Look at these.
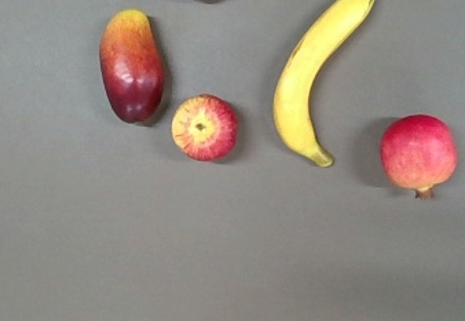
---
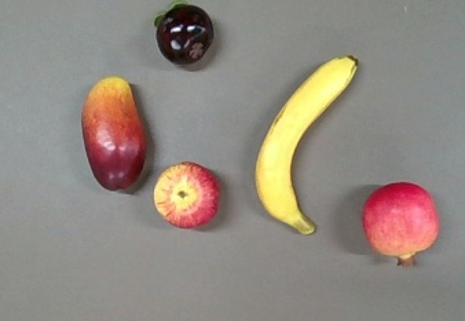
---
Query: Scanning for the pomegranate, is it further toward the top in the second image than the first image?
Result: no
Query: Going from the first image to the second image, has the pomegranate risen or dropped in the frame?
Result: dropped
